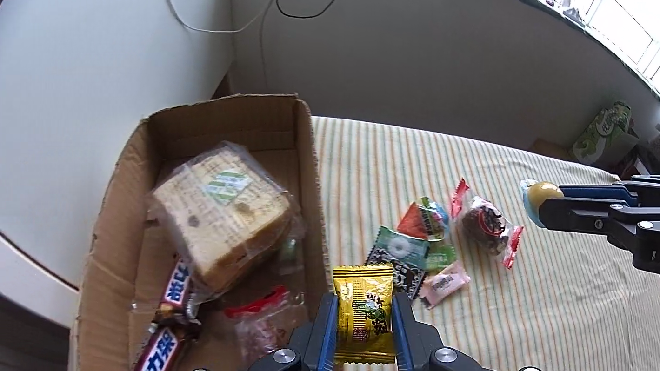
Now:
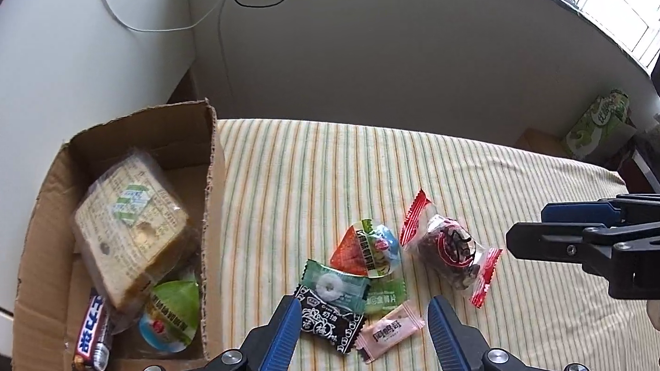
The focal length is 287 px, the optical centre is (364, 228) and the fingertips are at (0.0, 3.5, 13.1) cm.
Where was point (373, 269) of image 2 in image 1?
[432, 234]
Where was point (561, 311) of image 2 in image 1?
[571, 282]
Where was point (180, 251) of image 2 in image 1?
[278, 231]
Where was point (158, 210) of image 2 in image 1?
[258, 194]
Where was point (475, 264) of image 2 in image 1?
[505, 236]
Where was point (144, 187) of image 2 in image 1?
[241, 175]
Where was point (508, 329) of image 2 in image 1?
[531, 291]
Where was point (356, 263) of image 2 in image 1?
[419, 230]
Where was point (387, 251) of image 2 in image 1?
[441, 222]
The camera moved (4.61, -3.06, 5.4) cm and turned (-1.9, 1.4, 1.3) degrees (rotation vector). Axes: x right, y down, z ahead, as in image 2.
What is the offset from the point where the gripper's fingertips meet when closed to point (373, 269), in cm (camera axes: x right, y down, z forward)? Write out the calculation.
Match in image 1: (432, 234)
Lens distortion: small
With the camera's turn undone = (432, 234) rotated by (1.9, -1.4, -1.3) degrees = (425, 223)
Disparity in x = 425 − 373 = 52 px
Pixels from centre = 425 − 364 = 61 px
Depth = (focal length × move right − pixels from centre × move ahead) ÷ disparity = (287 × 4.61 − 61 × 5.4) ÷ 52 = (1323.07 − 329.4) ÷ 52 = 993.67 ÷ 52 = 19.1 cm
Right of the camera = (x − centre x) × depth ÷ focal length = (373 − 364) × 19.1 ÷ 287 = 0.6 cm
Down from the camera = (y − centre y) × depth ÷ focal length = (269 − 228) × 19.1 ÷ 287 = 2.7 cm
From the fingertips = (right, down, depth) − fingertips = (0.6, 2.7, 19.1) − (0.0, 3.5, 13.1) = (0.6, -0.8, 6.0) cm
Would closing now pinch that exact spot? no
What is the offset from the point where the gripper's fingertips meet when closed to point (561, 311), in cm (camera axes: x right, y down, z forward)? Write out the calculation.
Match in image 1: (571, 282)
Lens distortion: too large to triangulate
Estimated depth ≈ 21.8 cm
Right of the camera ≈ 18.8 cm
Down from the camera ≈ 8.0 cm
From the fingertips = (right, down, depth) − fingertips = (18.8, 8.0, 21.8) − (0.0, 3.5, 13.1) = (18.8, 4.5, 8.7) cm
Would closing now pinch that exact spot? no
